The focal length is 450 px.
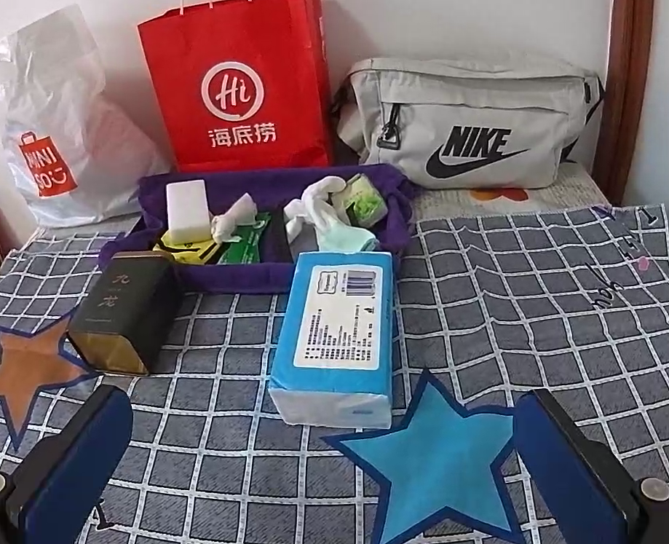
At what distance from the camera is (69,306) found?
1.592 feet

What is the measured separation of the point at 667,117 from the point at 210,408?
72.1 cm

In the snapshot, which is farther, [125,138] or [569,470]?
[125,138]

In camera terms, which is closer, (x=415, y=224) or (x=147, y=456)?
(x=147, y=456)

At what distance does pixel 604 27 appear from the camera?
0.558 metres

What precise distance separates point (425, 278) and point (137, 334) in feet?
0.964

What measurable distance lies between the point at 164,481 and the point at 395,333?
24.3 centimetres

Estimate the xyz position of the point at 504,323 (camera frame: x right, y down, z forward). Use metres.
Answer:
(0.161, 0.049, 0.402)

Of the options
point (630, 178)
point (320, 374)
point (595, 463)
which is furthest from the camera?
point (630, 178)

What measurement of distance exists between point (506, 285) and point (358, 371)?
21.6cm

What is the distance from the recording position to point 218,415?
365 mm

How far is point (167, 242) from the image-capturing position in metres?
0.511

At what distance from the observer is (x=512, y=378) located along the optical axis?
0.352 meters

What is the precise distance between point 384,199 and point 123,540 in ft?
1.486

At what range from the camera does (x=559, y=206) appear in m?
0.559

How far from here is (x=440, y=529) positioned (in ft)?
0.886

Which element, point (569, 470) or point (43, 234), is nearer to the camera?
point (569, 470)

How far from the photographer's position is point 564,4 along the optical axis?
1.787 ft

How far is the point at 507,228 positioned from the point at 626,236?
163mm

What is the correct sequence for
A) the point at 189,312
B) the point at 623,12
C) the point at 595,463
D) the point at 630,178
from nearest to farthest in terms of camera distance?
1. the point at 595,463
2. the point at 189,312
3. the point at 623,12
4. the point at 630,178

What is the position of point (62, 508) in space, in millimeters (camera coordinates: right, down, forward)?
(-54, 48, 69)

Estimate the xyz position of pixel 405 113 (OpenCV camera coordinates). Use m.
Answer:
(0.093, -0.205, 0.556)

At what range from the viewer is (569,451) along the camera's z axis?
0.082 metres
